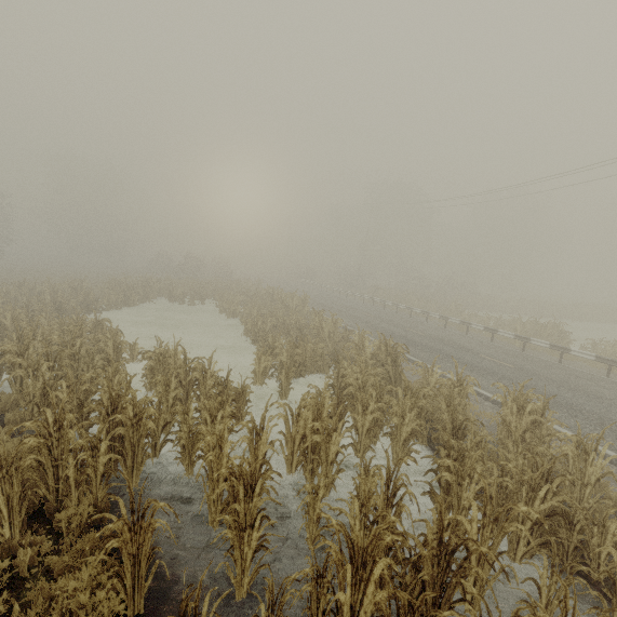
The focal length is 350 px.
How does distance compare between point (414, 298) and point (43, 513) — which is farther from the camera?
point (414, 298)

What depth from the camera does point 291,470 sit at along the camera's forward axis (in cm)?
704

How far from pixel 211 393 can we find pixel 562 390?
12018 millimetres

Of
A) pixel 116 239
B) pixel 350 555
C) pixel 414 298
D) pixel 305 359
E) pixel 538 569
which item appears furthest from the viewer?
pixel 116 239

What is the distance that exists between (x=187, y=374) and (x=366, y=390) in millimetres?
4919

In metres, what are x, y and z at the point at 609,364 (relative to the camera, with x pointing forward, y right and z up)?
(14.89, 12.76, -2.43)

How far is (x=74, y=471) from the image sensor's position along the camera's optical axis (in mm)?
5095

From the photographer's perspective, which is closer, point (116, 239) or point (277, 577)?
point (277, 577)

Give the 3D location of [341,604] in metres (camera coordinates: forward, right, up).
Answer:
(3.44, 0.34, -3.04)

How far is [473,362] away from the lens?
15.1 metres

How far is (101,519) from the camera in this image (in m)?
5.31

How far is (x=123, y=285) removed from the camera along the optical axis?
26.2m

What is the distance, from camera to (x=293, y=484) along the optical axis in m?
6.85

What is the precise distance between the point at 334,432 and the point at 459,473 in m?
2.09

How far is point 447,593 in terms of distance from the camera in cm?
371

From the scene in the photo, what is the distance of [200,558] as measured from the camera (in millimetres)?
4914

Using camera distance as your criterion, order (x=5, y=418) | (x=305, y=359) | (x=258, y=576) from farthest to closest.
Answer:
(x=305, y=359) → (x=5, y=418) → (x=258, y=576)

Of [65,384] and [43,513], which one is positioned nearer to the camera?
[43,513]
